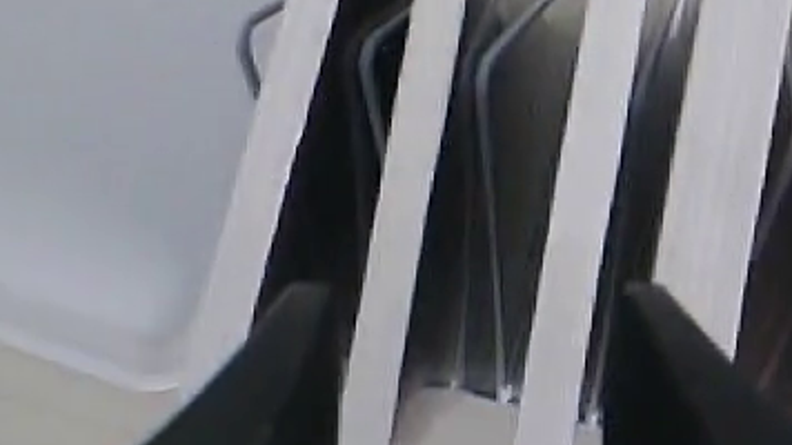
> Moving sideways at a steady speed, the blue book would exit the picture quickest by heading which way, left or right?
Right
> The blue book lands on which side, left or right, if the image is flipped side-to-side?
Left
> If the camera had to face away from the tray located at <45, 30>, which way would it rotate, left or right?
Right
